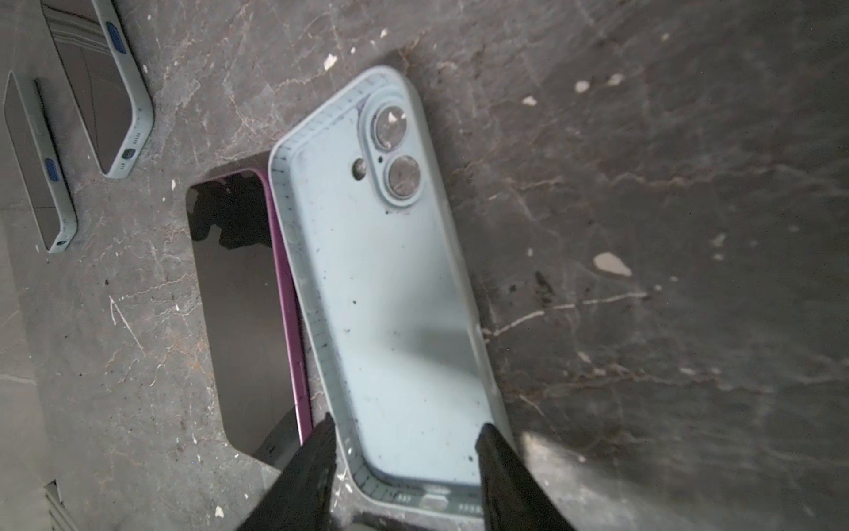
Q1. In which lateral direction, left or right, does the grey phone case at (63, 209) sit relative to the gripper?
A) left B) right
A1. A) left

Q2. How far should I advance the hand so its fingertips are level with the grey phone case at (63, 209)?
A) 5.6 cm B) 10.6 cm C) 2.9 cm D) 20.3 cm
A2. D) 20.3 cm

